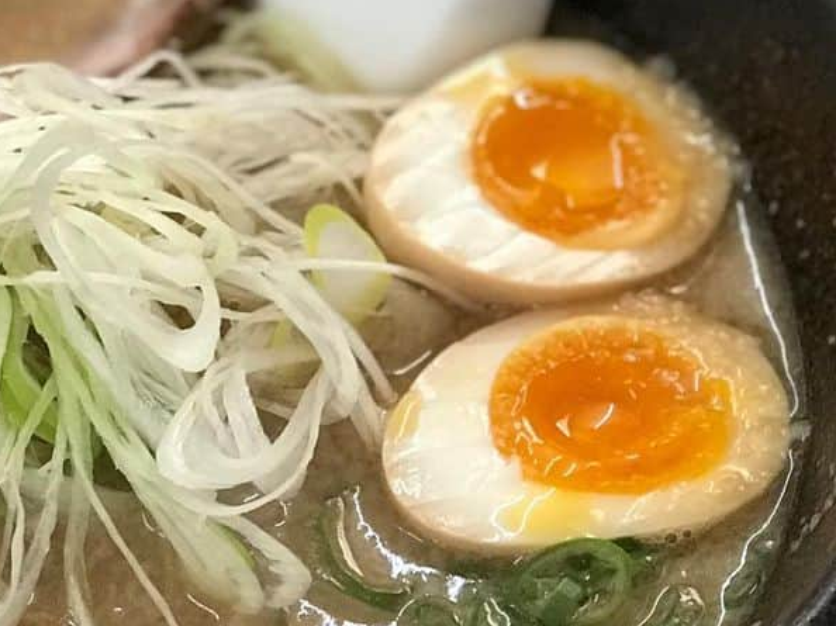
(1) What would the soft-boiled egg half seen at (587, 428) measure tip to tip, in cm? Format: JSON
Solution: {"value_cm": 5.5}
(2) Give the 3D distance separating the shredded white leek seen at (44, 367) and the sliced green onion seen at (576, 583). I need it in cm. Format: JSON
Solution: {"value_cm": 7.5}
